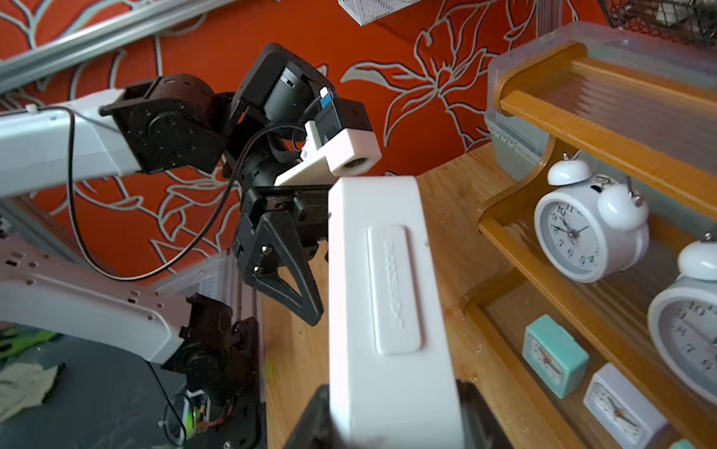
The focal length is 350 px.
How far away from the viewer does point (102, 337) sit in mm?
417

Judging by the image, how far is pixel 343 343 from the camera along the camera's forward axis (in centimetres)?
9.0

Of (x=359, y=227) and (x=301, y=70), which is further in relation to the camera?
(x=301, y=70)

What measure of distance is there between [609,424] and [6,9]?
0.881m

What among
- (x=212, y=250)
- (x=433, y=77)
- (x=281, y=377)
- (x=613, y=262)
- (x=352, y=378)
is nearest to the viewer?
(x=352, y=378)

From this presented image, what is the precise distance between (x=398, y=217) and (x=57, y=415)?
2.623 ft

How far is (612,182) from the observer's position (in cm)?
26.6

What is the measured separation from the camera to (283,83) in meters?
0.301

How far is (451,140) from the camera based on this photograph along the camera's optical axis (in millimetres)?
800

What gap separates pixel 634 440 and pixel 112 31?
80.0 centimetres

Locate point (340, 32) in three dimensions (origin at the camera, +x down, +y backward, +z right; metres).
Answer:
(-0.324, -0.617, -0.029)

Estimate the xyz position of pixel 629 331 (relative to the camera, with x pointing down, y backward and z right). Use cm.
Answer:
(8.7, -28.2, 23.7)

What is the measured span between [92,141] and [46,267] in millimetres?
157

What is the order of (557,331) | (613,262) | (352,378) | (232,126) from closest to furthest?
(352,378)
(613,262)
(232,126)
(557,331)

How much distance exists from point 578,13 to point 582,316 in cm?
60.4

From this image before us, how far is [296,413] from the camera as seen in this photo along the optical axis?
0.503 metres

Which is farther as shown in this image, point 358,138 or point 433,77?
point 433,77

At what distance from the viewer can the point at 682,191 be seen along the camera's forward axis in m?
0.185

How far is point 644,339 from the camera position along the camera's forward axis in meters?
0.272

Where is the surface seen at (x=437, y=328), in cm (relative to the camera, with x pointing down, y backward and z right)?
(2.5, -8.9, 2.1)

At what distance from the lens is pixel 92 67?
57.0cm

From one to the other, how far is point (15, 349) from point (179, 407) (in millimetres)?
481

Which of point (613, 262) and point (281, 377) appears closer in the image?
point (613, 262)
